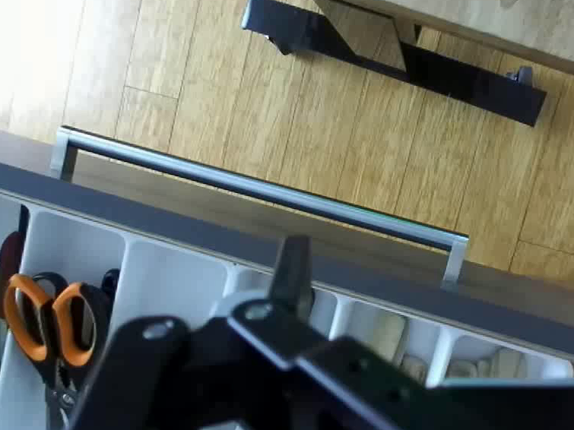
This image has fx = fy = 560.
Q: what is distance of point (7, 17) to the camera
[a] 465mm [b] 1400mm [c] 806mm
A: [b]
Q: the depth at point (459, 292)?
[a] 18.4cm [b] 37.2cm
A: [b]
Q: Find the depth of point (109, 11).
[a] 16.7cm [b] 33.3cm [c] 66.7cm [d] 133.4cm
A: [d]
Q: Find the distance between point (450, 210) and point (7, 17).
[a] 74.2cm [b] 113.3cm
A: [b]
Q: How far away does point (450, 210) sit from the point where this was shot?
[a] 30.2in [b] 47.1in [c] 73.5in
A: [b]
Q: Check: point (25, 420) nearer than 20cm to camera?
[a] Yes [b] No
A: [b]
